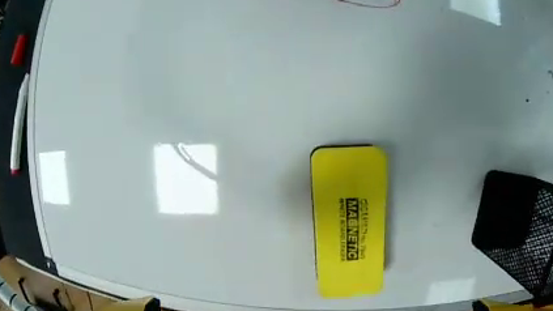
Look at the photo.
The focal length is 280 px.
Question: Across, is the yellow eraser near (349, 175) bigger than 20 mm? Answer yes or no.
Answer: Yes.

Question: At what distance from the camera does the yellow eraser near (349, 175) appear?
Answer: 0.176 m.

